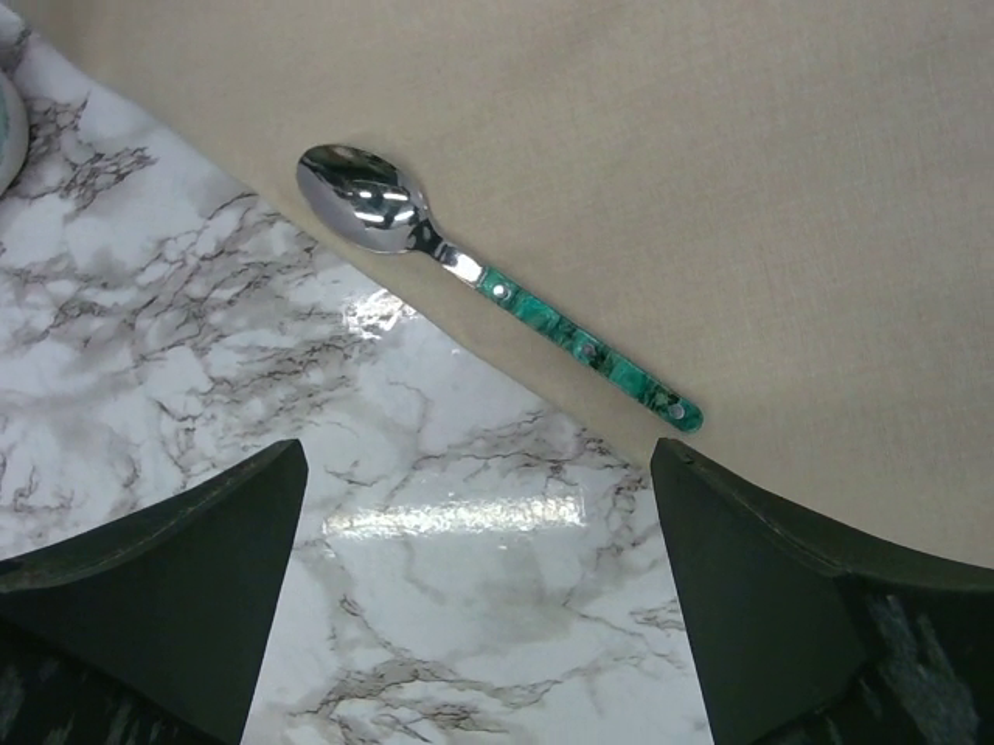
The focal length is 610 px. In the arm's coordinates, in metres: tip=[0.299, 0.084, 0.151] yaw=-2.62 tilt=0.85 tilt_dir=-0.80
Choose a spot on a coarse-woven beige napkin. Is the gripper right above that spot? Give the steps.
Coarse-woven beige napkin: pixel (747, 187)
Where the gripper would land: (571, 401)
Gap right in the image ≈ 0.075 m
Gap up in the image ≈ 0.091 m
Image right, in the arm's axes = (cos(yaw), sin(yaw)) = (cos(-2.62), sin(-2.62)) = (-0.867, -0.498)
Image up, in the arm's axes = (-sin(yaw), cos(yaw)) = (0.498, -0.867)
Move = gap right × image right + gap up × image up = 0.075 × (-0.867, -0.498) + 0.091 × (0.498, -0.867) = (-0.020, -0.116) m
New position = tip + move = (0.299, 0.084) + (-0.020, -0.116) = (0.279, -0.032) m
Length of the move = √((-0.020)² + (-0.116)²) = 0.118 m
Lined up (within 0.02 m)? 0.118 ≥ 0.02, so no
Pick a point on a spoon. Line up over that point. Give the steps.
Spoon: pixel (353, 190)
Where the gripper would land: (571, 401)
Gap right in the image ≈ -0.091 m
Gap up in the image ≈ 0.096 m
Image right, in the arm's axes = (cos(yaw), sin(yaw)) = (cos(-2.62), sin(-2.62)) = (-0.867, -0.498)
Image up, in the arm's axes = (-sin(yaw), cos(yaw)) = (0.498, -0.867)
Move = gap right × image right + gap up × image up = -0.091 × (-0.867, -0.498) + 0.096 × (0.498, -0.867) = (0.127, -0.038) m
New position = tip + move = (0.299, 0.084) + (0.127, -0.038) = (0.426, 0.046) m
Length of the move = √(0.127² + (-0.038)²) = 0.133 m
Already lined up (within 0.02 m)? 0.133 ≥ 0.02, so no
